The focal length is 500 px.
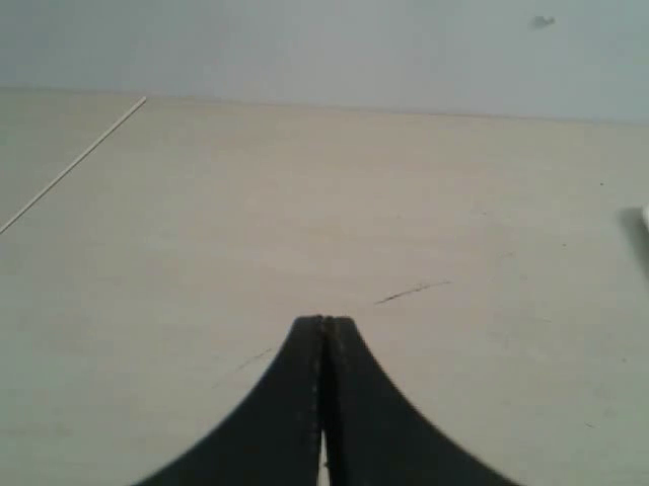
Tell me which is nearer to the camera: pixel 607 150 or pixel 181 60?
pixel 607 150

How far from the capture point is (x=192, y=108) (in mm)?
688

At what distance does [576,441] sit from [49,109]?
706mm

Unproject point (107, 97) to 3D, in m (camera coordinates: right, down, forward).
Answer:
(-0.306, -0.175, 0.717)

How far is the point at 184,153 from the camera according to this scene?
1.912 feet

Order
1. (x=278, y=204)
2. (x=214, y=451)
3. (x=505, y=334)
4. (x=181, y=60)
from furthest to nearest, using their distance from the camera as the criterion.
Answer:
(x=181, y=60) > (x=278, y=204) > (x=505, y=334) > (x=214, y=451)

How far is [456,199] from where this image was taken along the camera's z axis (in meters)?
0.499

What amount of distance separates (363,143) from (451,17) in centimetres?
18.0

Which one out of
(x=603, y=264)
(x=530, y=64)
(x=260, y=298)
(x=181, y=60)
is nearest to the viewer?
(x=260, y=298)

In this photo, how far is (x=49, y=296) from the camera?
15.29 inches

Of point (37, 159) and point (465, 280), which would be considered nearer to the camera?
point (465, 280)

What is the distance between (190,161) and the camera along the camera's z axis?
22.31 inches

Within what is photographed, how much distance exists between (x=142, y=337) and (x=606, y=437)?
0.990 feet

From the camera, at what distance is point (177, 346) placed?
1.140 ft

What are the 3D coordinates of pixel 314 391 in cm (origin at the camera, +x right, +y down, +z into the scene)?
(-0.1, 2.9, 8.4)

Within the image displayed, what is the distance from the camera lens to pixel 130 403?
311 mm

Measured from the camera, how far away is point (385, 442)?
68mm

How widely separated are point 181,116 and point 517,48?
0.433m

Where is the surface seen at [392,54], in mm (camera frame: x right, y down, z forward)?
(88, -210, 632)

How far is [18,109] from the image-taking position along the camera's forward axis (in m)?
0.683

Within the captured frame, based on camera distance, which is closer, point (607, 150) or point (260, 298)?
point (260, 298)

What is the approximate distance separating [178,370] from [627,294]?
338 mm

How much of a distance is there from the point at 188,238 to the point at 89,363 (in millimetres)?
142
